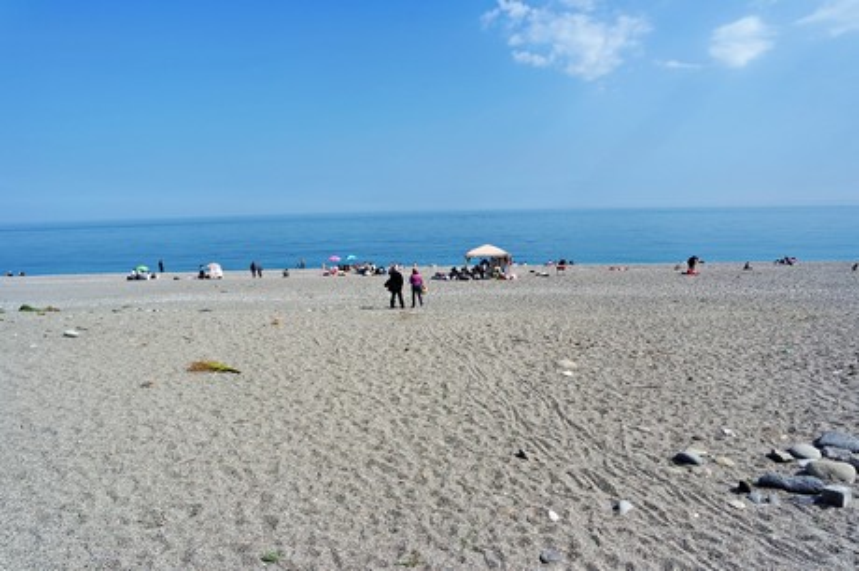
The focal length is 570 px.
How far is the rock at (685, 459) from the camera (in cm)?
742.4
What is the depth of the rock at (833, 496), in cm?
632.7
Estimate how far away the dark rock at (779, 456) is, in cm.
749.5
